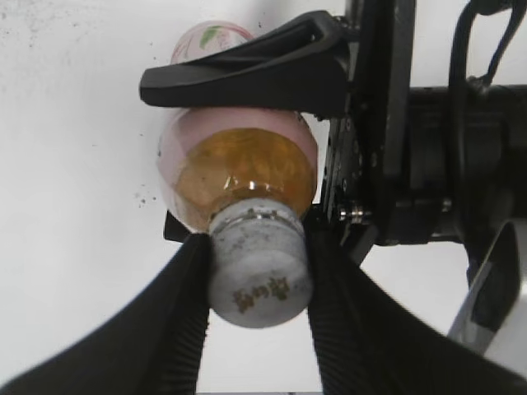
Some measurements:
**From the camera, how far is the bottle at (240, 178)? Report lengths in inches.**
4.9

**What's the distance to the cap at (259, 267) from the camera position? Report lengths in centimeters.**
10.0

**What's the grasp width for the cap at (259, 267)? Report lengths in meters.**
0.025

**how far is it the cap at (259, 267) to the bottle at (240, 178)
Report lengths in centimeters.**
3.5

